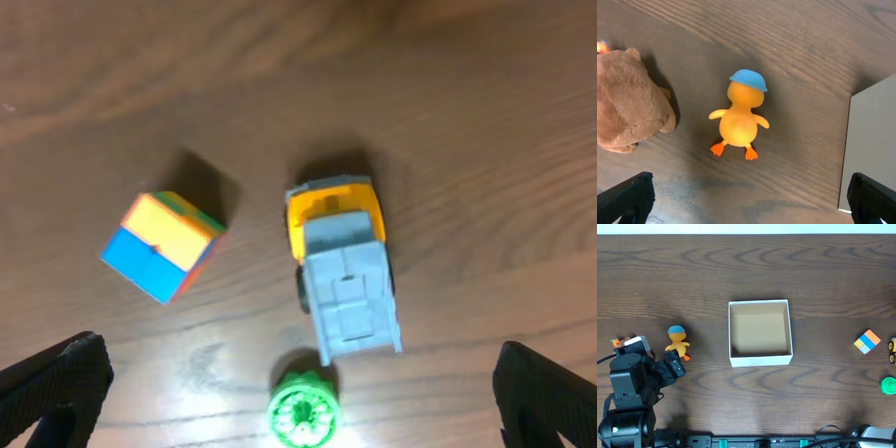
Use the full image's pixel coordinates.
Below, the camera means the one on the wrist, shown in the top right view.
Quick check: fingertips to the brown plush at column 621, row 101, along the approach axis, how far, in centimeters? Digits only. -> 10.6
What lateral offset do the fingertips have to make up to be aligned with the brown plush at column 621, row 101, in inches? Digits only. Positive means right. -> -4.7
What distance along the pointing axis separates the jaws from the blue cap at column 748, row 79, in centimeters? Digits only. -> 18.5
